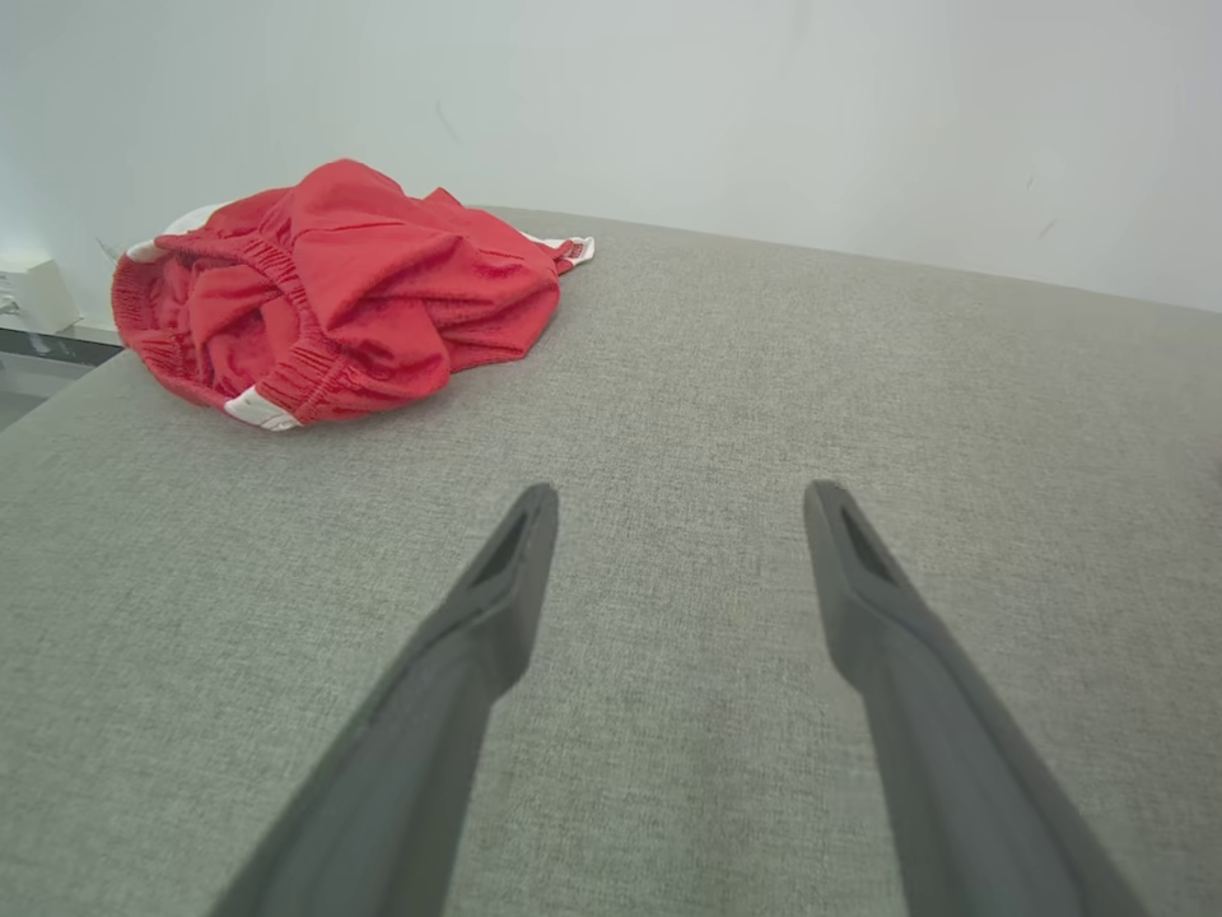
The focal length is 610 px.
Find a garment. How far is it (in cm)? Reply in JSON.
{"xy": [318, 294], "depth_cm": 22.8}
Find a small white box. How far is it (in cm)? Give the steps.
Location: (18, 275)
Endpoints: (16, 253), (33, 331)
Size in pixels = √((33 − 16)² + (331 − 253)²) = 80 px
Actual size ≈ 9.2 cm
Depth = focal length × actual size / size in pixels = 610 × 9.2 / 80 = 70.2 cm
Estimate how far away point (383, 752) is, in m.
0.062
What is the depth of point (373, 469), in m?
0.222
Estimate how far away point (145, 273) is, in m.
0.290
